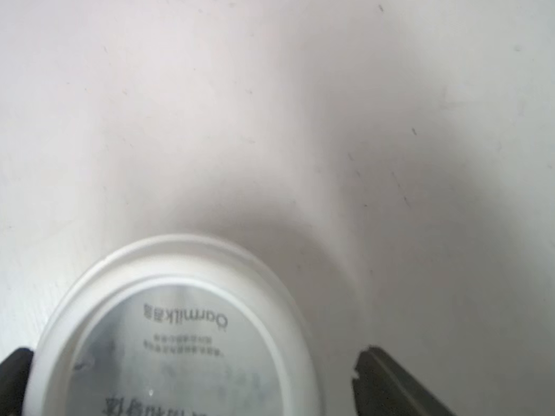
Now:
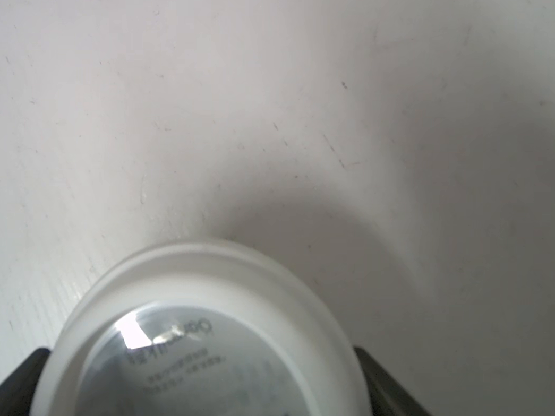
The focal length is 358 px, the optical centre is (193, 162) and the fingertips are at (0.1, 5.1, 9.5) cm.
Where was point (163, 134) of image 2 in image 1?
[247, 145]
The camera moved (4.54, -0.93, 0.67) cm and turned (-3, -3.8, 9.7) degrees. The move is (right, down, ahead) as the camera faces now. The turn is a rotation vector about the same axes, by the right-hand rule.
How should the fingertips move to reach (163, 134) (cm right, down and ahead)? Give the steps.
Match in image 1: (247, 145)
Lens distortion: small
Without the rotation = (247, 145) rotated by (3, 3.8, -9.7) degrees = (266, 115)
Disparity in x = 266 - 163 = 103 px
Pixels from centre = 266 - 193 = 73 px
Depth = (focal length * move right - pixels from centre * move ahead) / disparity = (358 * 4.54 - 73 * 0.67) / 103 = (1625.32 - 48.91) / 103 = 1576.41 / 103 = 15.3 cm
Right of the camera = (x - centre x) * depth / focal length = (163 - 193) * 15.3 / 358 = -1.3 cm
Down from the camera = (y - centre y) * depth / focal length = (134 - 162) * 15.3 / 358 = -1.2 cm
From the fingertips = (right, down, depth) - fingertips = (-1.3, -1.2, 15.3) - (0.1, 5.1, 9.5) = (-1.4, -6.3, 5.8) cm
Between the fingers? no
